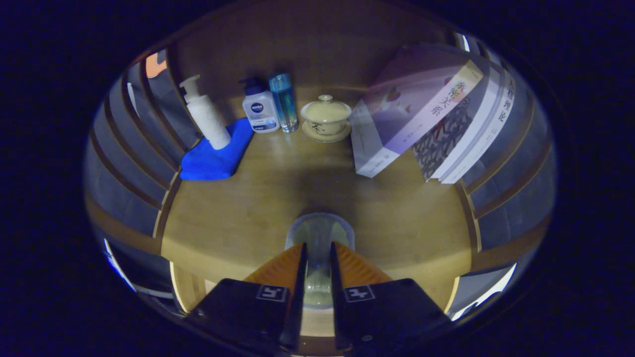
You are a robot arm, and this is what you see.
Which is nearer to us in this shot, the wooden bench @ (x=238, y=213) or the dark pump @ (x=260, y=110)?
It's the wooden bench.
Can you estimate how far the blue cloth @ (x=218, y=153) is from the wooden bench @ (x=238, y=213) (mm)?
~142 millimetres
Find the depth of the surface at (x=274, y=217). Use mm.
Maybe 193 millimetres.
